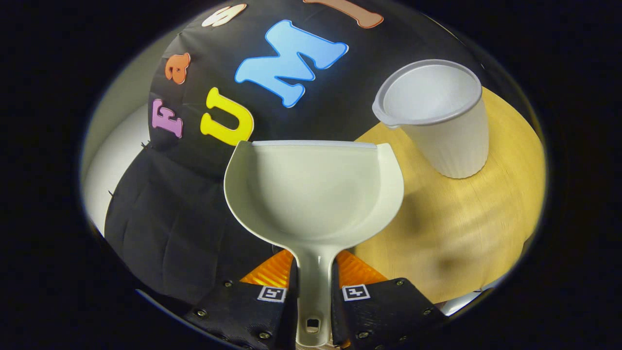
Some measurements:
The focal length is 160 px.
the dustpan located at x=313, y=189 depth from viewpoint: 174 millimetres
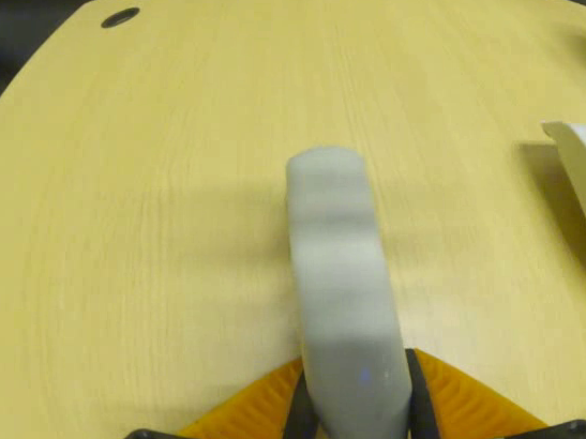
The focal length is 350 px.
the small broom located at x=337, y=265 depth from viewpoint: 124 millimetres
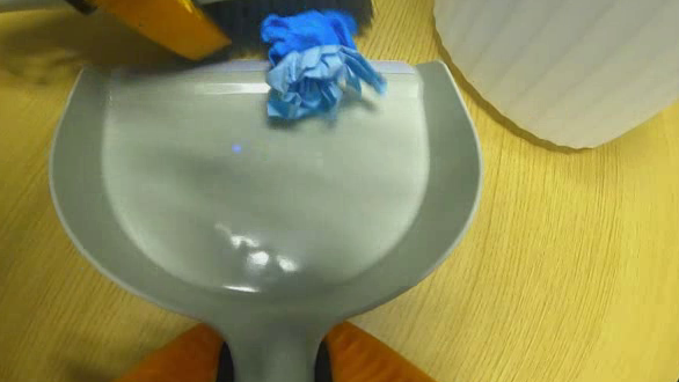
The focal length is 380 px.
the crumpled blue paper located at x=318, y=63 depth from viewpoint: 179 millimetres
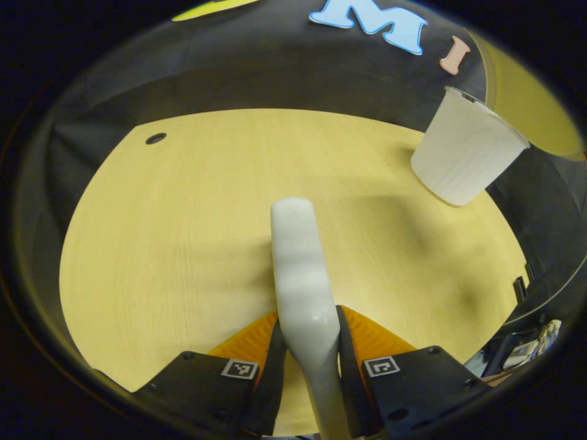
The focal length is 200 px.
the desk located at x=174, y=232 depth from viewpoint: 214 millimetres
